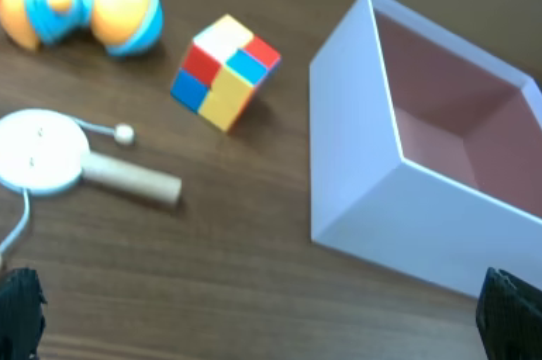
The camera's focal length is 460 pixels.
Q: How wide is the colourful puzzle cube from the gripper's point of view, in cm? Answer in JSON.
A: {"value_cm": 5.2}
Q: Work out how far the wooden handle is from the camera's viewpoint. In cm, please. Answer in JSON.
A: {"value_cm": 24.7}
